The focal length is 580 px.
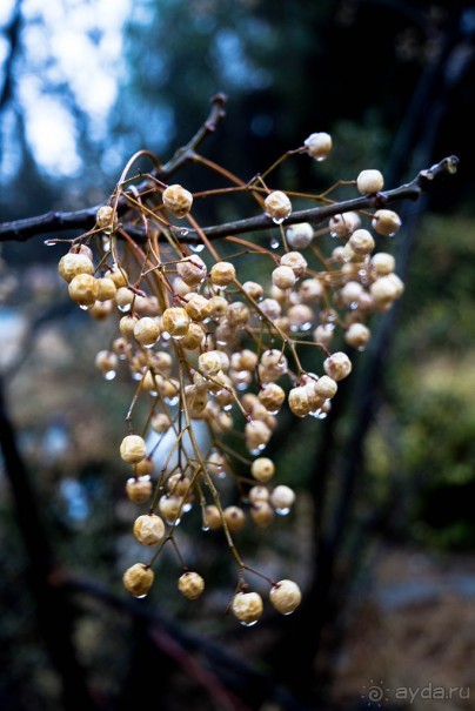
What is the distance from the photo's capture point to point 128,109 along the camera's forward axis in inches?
105

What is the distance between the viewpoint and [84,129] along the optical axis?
1715 mm

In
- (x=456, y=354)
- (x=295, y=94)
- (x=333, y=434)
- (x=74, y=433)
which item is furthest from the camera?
(x=295, y=94)

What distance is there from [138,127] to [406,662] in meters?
2.26

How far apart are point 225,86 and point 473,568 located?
316cm

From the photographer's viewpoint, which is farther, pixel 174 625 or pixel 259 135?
pixel 259 135

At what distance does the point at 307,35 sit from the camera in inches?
138

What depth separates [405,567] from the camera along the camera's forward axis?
7.57 ft

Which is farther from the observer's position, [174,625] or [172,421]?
[174,625]

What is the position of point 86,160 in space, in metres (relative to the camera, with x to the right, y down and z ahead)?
(-0.46, -0.59, 1.76)

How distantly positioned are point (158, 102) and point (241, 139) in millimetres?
726

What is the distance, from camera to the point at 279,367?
342 millimetres

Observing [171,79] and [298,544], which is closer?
[298,544]

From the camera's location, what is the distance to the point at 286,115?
12.9 ft

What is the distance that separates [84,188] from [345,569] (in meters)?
1.33

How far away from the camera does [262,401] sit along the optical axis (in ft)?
1.07

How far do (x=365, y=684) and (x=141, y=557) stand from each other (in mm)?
728

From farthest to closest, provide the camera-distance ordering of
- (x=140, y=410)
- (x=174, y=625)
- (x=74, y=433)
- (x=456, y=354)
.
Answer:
1. (x=456, y=354)
2. (x=74, y=433)
3. (x=140, y=410)
4. (x=174, y=625)

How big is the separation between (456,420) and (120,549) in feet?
4.88

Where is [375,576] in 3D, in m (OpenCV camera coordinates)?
(0.46, 0.73, 1.91)

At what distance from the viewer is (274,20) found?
363 cm

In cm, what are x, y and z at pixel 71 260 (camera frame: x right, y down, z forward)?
(-8, -4, 27)

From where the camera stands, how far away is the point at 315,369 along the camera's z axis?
135cm
